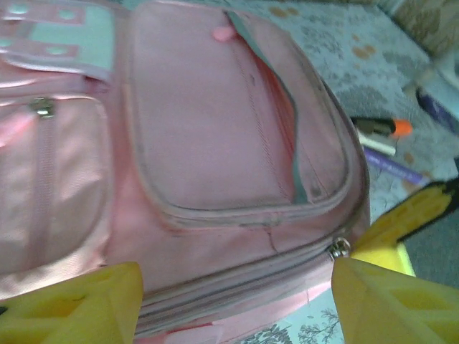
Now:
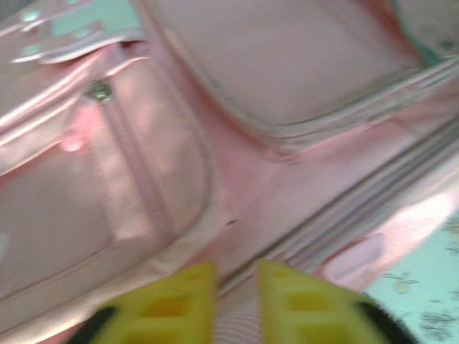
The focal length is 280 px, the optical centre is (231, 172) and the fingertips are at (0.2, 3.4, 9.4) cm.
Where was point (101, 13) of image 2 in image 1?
[83, 41]
